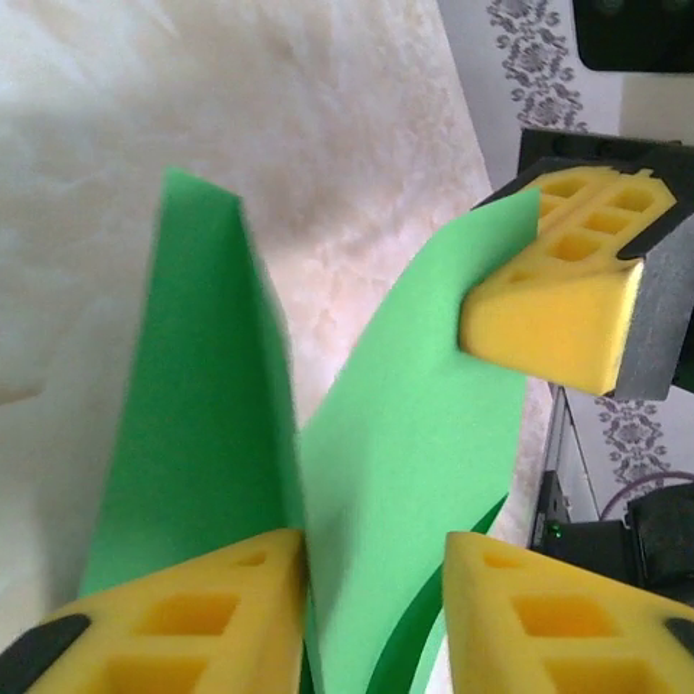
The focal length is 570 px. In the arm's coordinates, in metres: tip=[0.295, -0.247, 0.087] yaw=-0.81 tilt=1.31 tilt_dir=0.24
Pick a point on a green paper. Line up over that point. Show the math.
Green paper: at (411, 441)
Where the gripper would land: (87, 587)
Error right in the picture ≈ 0.020 m
Error up in the picture ≈ 0.028 m
Picture right, in the arm's axes = (cos(yaw), sin(yaw)) = (cos(-0.81), sin(-0.81)) = (0.689, -0.724)
Picture up, in the arm's axes = (-sin(yaw), cos(yaw)) = (0.724, 0.689)
Move = error right × picture right + error up × picture up = 0.020 × (0.689, -0.724) + 0.028 × (0.724, 0.689) = (0.034, 0.005) m
Target = tip + move = (0.295, -0.247) + (0.034, 0.005) = (0.329, -0.242) m
Length of the move = √(0.034² + 0.005²) = 0.034 m
Lined up before the move (within 0.02 m)? 0.034 ≥ 0.02, so no
